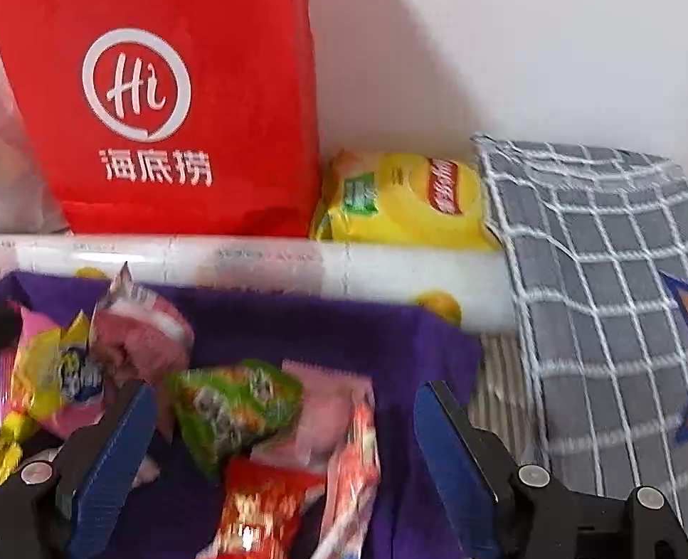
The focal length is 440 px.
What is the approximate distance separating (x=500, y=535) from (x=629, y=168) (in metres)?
0.380

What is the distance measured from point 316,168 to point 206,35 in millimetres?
153

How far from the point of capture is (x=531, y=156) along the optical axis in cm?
31.9

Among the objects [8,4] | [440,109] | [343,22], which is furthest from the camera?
[440,109]

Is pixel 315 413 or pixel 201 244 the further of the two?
pixel 201 244

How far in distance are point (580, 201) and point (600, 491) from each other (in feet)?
0.706

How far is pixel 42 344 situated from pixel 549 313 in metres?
0.293

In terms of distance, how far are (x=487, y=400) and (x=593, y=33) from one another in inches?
12.72

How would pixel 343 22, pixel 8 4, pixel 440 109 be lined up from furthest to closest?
pixel 440 109
pixel 343 22
pixel 8 4

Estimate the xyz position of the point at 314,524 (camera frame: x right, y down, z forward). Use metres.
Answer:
(-0.012, 0.125, 0.199)

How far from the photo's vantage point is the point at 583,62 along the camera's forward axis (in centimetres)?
32.1

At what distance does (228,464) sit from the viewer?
0.730 feet

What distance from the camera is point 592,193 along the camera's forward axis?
1.032ft

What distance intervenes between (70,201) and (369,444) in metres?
0.312

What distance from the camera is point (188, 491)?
0.713ft

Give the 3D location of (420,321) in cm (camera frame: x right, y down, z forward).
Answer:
(4.8, 2.6, 27.5)

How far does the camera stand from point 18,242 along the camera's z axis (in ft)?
0.943

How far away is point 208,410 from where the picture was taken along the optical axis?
0.682 feet

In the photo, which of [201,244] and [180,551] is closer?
[180,551]

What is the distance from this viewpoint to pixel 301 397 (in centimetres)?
23.9

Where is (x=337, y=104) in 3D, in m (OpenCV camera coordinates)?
(-0.003, -0.156, 0.372)

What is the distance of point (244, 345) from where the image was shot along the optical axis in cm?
28.2
